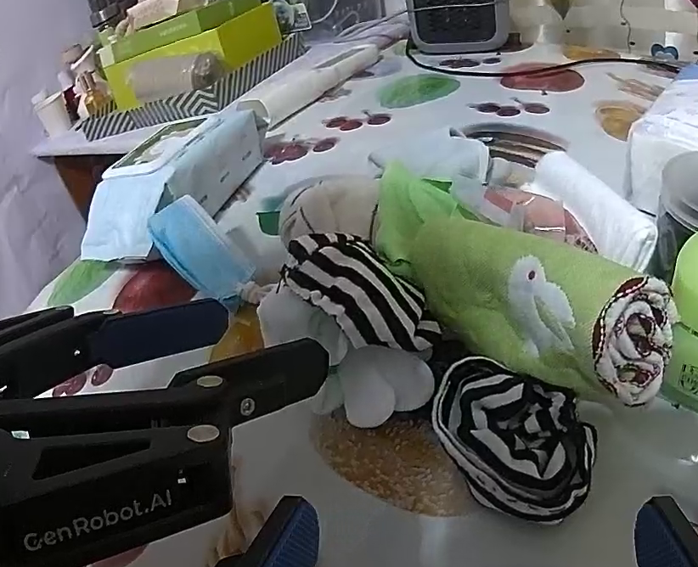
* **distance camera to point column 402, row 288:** 20.9 centimetres.
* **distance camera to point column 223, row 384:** 13.2 centimetres.
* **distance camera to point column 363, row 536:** 17.7 centimetres.
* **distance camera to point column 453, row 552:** 16.2 centimetres.
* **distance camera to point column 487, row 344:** 19.9 centimetres.
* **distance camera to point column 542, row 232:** 20.3 centimetres.
